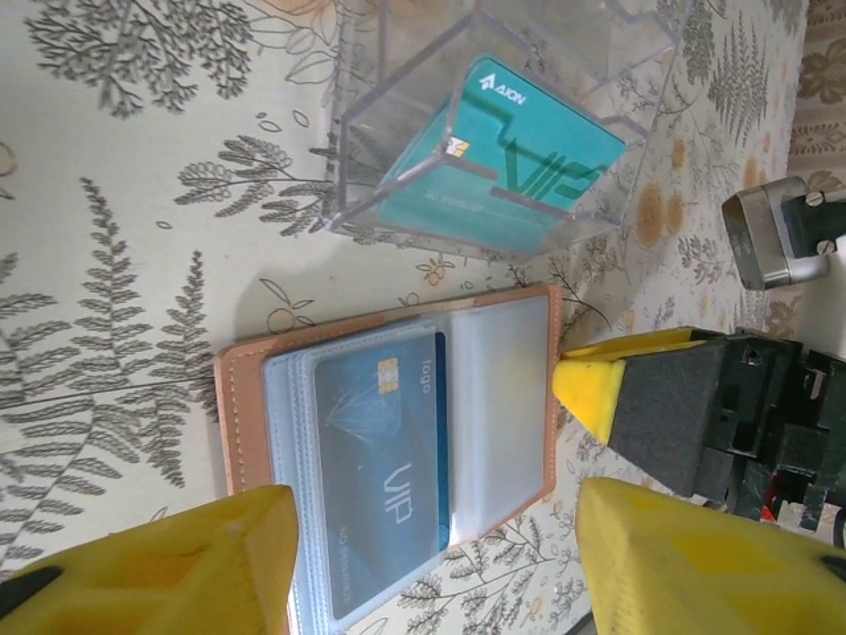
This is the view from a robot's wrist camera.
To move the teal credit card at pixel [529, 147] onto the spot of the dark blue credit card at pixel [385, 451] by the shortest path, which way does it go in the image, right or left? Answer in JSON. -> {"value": "left"}
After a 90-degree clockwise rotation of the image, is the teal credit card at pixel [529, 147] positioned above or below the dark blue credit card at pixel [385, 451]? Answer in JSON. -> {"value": "below"}
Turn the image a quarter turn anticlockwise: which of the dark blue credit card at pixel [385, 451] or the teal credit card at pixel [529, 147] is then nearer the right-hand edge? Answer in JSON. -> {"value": "the dark blue credit card"}
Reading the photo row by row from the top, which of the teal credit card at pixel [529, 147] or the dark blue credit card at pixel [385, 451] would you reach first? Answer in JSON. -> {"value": "the teal credit card"}
